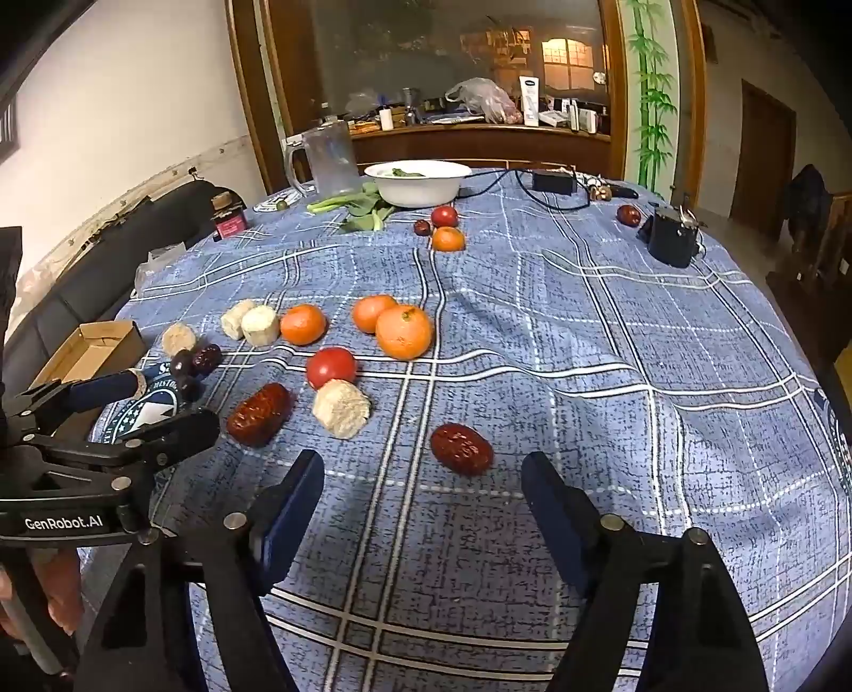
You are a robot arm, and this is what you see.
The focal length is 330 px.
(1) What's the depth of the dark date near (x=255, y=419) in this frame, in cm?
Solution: Approx. 16.7 cm.
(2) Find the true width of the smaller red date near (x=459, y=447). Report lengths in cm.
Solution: Approx. 2.1 cm.
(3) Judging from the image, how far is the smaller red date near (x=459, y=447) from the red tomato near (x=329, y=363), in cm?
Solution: Approx. 9.1 cm.
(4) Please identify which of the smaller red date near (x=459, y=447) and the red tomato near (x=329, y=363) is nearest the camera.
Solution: The smaller red date.
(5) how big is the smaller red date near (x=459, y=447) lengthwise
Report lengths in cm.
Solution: Approx. 3.1 cm.
